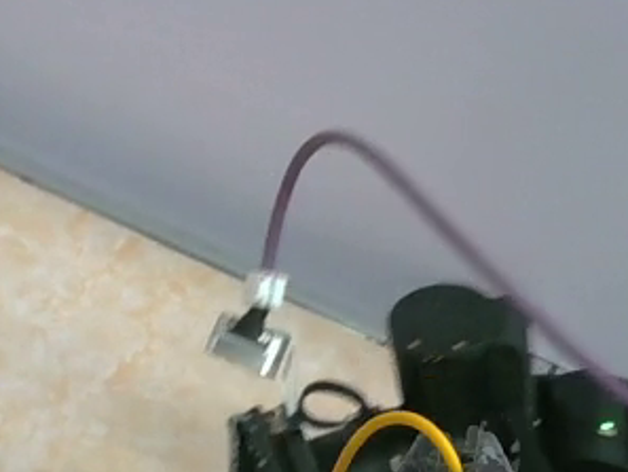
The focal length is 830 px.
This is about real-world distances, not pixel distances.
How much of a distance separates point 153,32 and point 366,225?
244mm

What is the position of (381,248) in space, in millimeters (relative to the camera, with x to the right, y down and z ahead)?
(65, 13, 794)

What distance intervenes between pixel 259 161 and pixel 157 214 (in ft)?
0.41

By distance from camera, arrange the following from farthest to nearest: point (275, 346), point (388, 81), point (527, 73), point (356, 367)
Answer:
point (356, 367), point (388, 81), point (527, 73), point (275, 346)

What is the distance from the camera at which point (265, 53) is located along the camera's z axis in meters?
0.73

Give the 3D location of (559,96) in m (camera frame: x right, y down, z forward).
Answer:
(0.194, -0.111, 0.651)

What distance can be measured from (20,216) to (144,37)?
0.19m

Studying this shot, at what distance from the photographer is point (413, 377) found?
38.7 cm

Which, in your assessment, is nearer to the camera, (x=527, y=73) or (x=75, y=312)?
(x=527, y=73)

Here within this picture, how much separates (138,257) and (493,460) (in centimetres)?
68.6

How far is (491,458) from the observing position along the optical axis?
0.12 meters

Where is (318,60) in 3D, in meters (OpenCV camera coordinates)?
(0.006, -0.142, 0.711)

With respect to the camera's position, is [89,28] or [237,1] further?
[89,28]

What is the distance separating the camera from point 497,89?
26.23 inches

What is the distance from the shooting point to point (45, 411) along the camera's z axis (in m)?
0.64

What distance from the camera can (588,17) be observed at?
610 mm

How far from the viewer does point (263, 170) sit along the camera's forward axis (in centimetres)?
79.4

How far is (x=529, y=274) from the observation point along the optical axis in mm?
752

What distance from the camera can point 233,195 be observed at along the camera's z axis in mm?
822

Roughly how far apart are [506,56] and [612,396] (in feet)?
1.07

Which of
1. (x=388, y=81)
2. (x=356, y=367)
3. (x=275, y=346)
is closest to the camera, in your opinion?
(x=275, y=346)

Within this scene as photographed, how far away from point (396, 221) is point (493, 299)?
0.38m

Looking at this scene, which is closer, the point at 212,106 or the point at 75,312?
the point at 75,312
